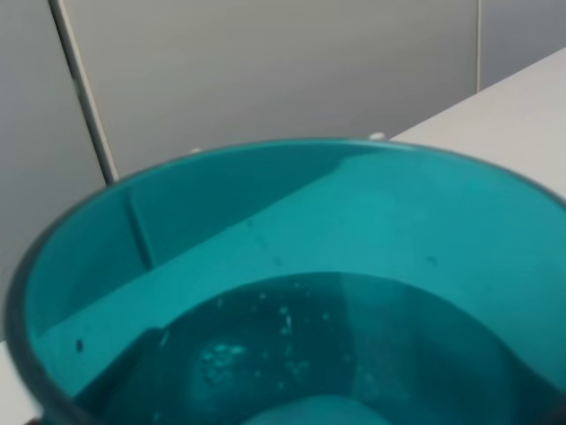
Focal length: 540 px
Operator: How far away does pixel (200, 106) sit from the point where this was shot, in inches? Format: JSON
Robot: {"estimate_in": 15.0}
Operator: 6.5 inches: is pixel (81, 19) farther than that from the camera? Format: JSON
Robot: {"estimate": true}
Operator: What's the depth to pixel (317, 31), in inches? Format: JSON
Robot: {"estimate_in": 16.1}
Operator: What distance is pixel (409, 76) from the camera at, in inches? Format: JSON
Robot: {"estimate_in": 18.9}
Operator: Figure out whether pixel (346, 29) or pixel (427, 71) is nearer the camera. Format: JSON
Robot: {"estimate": "pixel (346, 29)"}
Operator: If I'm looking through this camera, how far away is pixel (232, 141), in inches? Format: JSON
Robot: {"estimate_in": 16.0}
